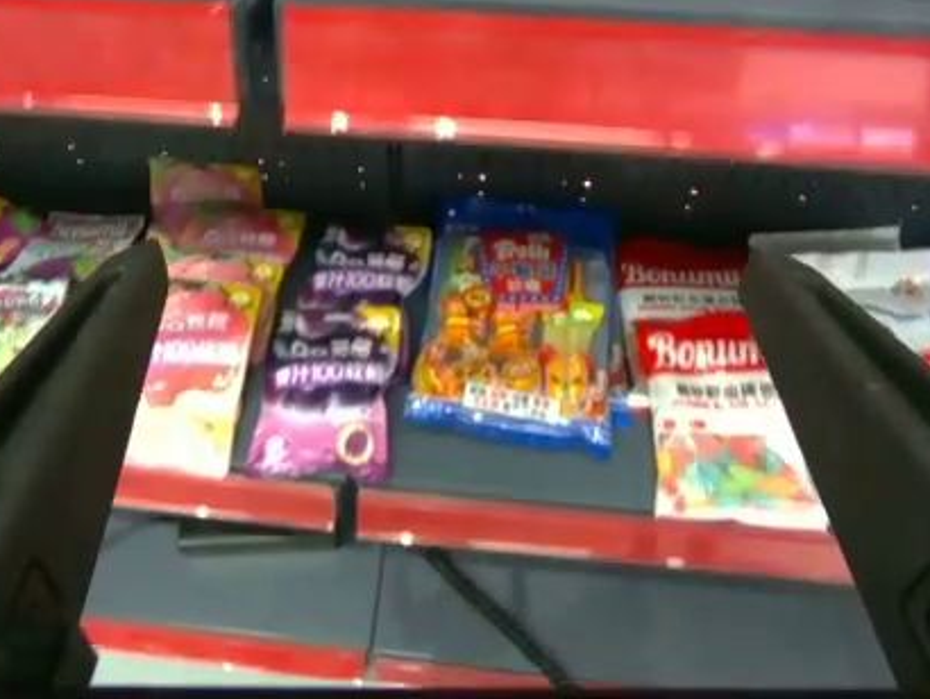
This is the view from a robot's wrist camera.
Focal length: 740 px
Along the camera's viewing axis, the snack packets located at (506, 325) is 0.598 m out.
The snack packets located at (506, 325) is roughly 0.160 m across.
